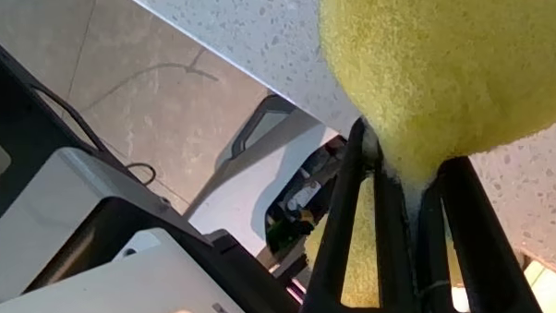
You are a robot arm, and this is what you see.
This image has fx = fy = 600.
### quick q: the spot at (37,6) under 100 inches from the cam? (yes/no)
Yes

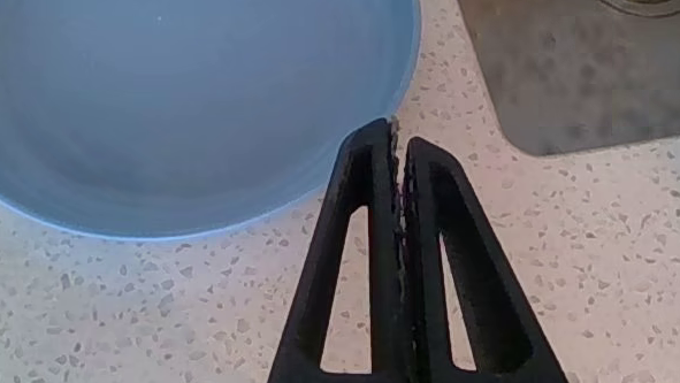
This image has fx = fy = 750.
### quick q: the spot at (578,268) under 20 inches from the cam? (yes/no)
Yes

